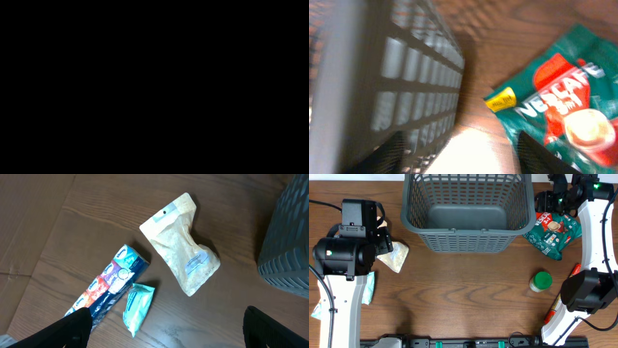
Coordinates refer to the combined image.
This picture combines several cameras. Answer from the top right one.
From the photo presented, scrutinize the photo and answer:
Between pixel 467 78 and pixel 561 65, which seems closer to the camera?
pixel 561 65

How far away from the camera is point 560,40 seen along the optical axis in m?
0.253

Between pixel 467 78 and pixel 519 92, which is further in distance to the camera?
pixel 467 78

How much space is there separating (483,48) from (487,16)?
6.9 centimetres

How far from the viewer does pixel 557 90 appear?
0.225 metres

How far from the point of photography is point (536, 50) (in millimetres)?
296

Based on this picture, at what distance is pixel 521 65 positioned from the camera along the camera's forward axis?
30.2 cm

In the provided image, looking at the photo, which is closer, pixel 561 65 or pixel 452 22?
pixel 561 65

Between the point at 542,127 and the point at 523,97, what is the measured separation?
5.7 centimetres

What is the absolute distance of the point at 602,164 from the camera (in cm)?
18.9

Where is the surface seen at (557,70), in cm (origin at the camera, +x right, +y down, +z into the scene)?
(15.3, -2.5, 25.0)

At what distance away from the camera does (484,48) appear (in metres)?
0.328

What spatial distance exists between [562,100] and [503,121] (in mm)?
87

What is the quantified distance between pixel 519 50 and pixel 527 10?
0.079m

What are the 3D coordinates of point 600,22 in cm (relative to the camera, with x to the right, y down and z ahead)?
(23.7, -11.0, 26.6)

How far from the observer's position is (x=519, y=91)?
27.0 centimetres

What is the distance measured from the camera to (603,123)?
20.3 centimetres
